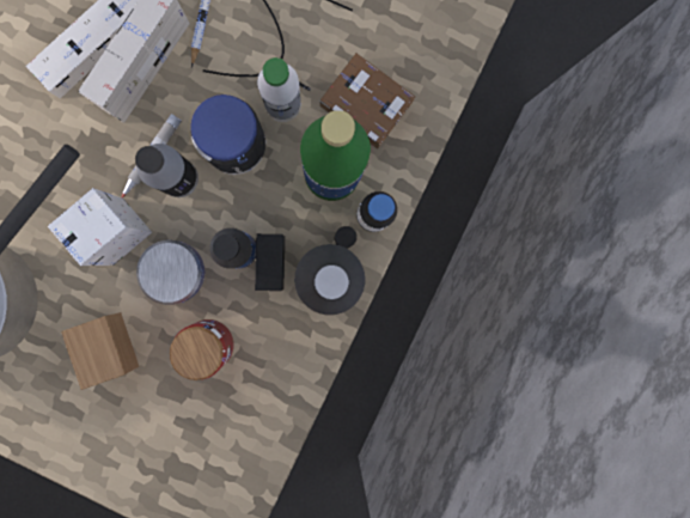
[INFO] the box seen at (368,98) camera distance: 87 cm.
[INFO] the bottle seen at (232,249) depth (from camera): 76 cm.
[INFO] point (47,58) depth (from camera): 85 cm.
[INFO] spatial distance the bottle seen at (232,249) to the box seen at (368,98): 28 cm.
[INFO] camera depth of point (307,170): 71 cm.
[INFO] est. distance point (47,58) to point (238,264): 38 cm.
